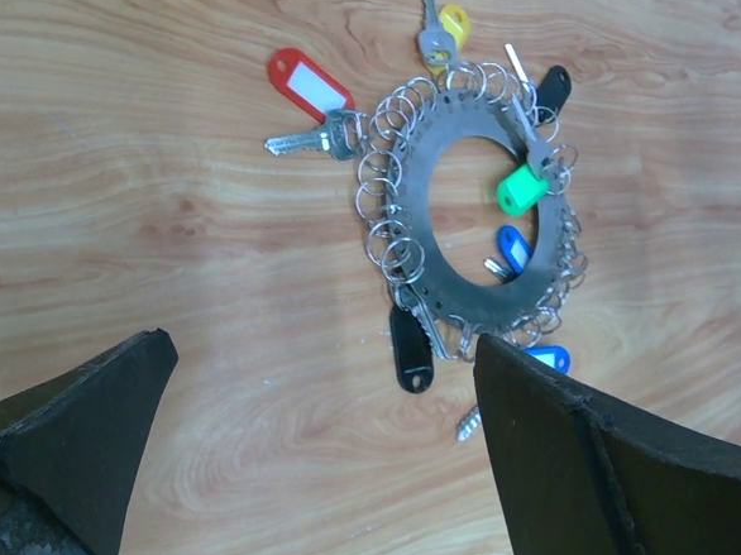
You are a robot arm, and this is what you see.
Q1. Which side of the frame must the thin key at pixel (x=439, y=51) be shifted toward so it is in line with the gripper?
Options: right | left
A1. left

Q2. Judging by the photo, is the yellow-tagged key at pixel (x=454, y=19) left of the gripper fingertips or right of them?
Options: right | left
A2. right

